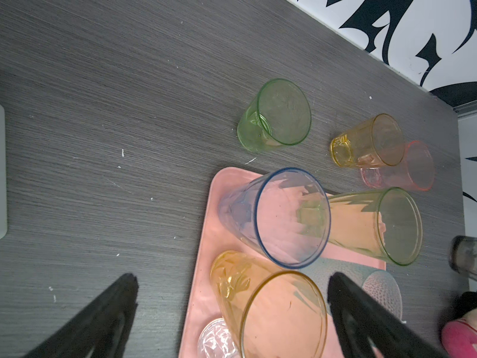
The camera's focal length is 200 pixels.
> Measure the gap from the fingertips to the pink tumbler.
40.6 centimeters
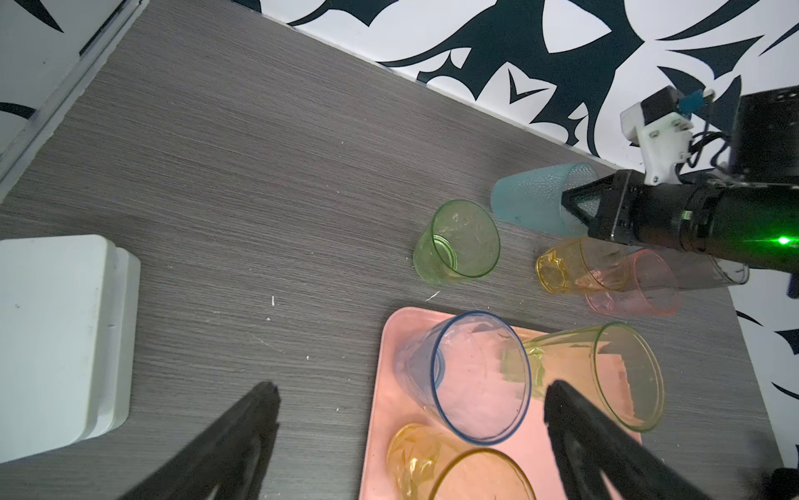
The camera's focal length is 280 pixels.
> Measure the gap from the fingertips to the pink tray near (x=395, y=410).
24.3 centimeters
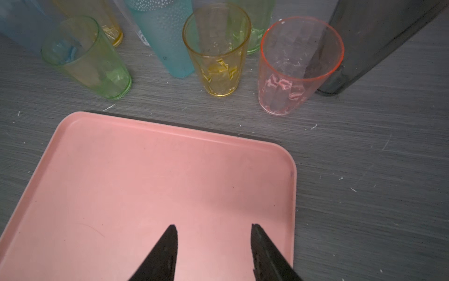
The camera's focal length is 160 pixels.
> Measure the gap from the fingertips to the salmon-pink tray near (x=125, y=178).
19.4 centimeters
